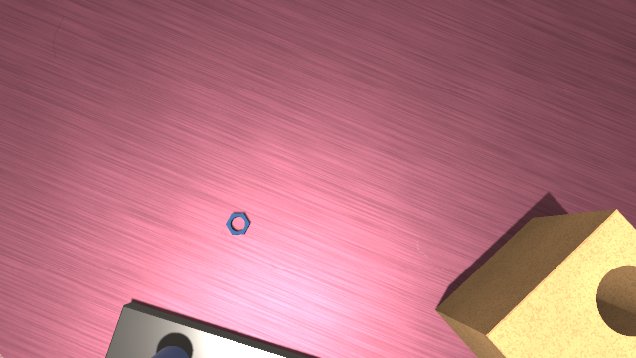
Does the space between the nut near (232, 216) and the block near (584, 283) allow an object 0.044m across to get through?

Yes

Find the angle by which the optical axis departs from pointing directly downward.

7°

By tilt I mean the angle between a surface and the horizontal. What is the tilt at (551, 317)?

0°

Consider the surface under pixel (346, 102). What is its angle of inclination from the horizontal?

0°

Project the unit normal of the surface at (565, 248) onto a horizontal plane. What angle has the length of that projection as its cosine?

0°

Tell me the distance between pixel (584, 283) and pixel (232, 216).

0.145m

